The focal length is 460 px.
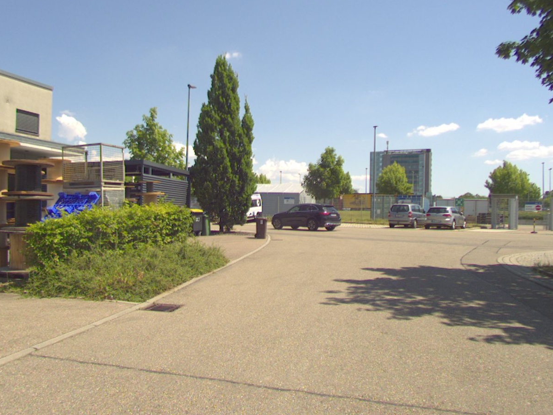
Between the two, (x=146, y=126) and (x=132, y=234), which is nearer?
(x=132, y=234)

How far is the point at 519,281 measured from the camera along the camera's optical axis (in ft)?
31.3

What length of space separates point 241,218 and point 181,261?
14.8 metres

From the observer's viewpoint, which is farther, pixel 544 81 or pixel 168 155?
pixel 168 155

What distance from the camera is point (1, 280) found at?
8587 millimetres

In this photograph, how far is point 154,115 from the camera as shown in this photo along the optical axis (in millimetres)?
30096

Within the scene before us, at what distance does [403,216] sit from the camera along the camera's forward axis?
3094 cm

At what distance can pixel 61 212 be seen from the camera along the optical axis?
839 cm

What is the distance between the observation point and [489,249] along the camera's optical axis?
55.5 ft

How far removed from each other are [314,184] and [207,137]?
49.1 ft

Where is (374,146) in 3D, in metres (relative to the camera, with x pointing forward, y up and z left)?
(37.93, 4.82, -7.83)

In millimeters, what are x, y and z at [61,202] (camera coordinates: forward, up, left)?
(10441, 115, 5066)

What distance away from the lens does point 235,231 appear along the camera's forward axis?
88.8 feet

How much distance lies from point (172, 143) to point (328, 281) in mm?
23389

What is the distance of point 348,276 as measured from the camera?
9.98 m

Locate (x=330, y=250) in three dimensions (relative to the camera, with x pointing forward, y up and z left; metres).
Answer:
(16.10, -1.45, -1.83)

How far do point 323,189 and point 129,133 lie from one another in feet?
50.7

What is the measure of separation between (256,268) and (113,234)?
3.70m

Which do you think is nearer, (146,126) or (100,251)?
(100,251)

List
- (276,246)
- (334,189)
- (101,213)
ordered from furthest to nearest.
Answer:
1. (334,189)
2. (276,246)
3. (101,213)

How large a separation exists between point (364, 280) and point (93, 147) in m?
6.63

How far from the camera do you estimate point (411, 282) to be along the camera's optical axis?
9.27 metres

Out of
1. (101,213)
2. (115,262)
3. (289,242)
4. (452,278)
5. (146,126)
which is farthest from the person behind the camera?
(146,126)
